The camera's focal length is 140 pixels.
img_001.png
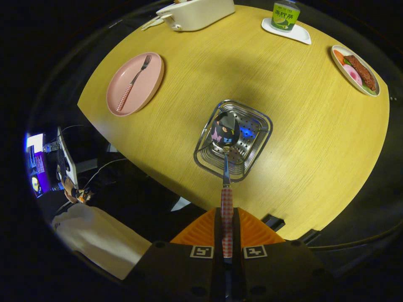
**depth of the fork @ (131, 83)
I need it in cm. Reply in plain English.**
That's 29.8cm.

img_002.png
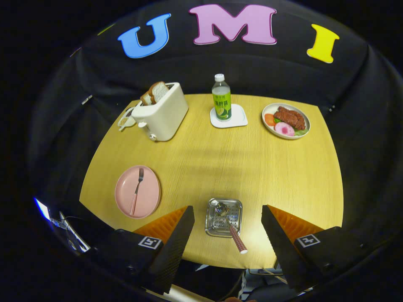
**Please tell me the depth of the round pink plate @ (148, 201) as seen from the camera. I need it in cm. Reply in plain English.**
That's 39.4cm.

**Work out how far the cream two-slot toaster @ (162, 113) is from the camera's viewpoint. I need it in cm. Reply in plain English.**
43.4cm from the camera.

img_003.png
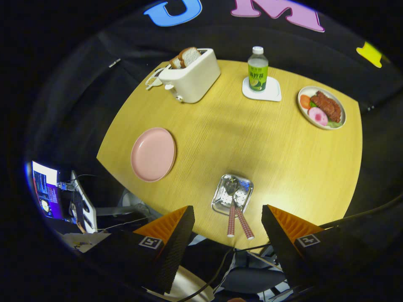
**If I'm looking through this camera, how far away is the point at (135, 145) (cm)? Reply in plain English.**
It's roughly 48.8cm from the lens.

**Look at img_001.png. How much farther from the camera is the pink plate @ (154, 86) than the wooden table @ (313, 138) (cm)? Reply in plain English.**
Around 5.7cm, I think.

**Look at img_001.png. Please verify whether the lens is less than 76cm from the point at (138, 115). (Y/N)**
Y

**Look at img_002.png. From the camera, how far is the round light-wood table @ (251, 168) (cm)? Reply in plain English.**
Approximately 38.9cm.

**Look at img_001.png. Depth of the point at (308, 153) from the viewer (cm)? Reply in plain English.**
21.2cm, roughly.

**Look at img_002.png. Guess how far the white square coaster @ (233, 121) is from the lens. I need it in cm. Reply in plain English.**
Somewhere near 49.6cm.

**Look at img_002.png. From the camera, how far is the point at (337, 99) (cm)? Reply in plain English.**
Depth: 41.5cm.

